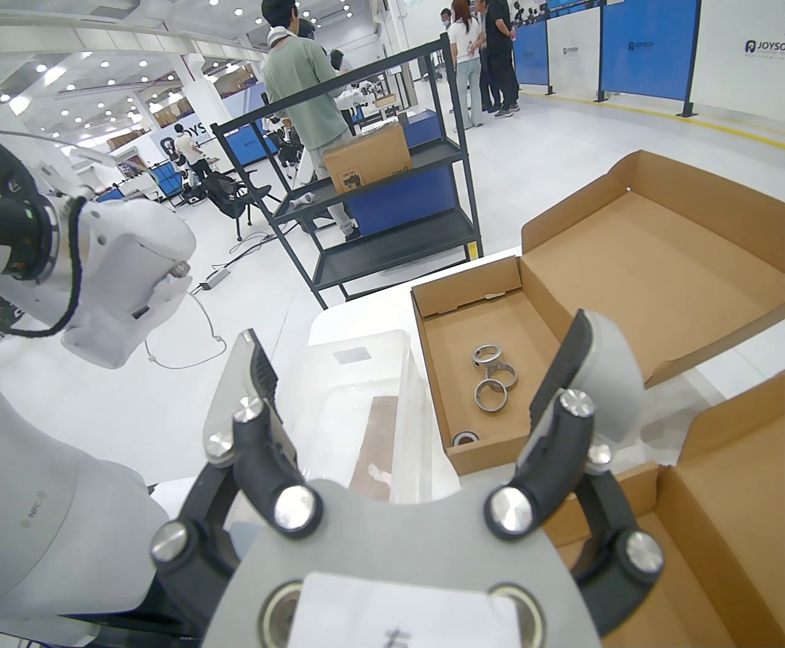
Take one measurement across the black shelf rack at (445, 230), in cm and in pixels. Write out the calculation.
Real span: about 74.9 cm
Opposite edges: (328, 81), (400, 265)
Apparent span = sqrt((400 - 328)^2 + (265 - 81)^2) = 198 px
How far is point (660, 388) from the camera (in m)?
0.365
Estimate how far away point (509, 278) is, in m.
0.559
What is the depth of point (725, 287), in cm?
31.7
